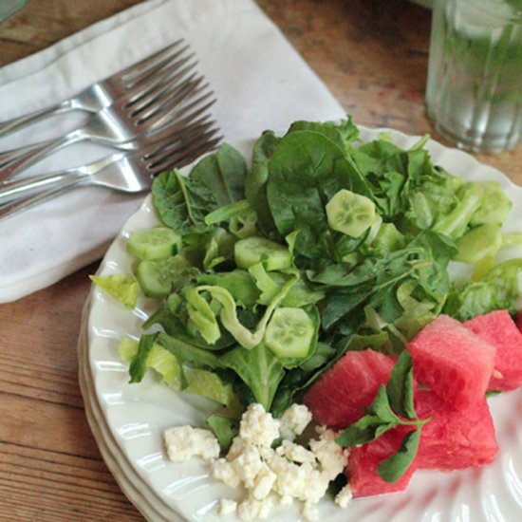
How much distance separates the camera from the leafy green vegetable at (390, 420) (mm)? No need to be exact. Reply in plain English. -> 578 millimetres or so.
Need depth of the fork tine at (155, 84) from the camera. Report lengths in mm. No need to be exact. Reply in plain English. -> 789 millimetres from the camera.
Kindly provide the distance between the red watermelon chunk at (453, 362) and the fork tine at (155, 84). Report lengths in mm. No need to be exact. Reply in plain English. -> ~292 millimetres
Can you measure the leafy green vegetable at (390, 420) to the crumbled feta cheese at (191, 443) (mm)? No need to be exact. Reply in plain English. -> approx 93 millimetres
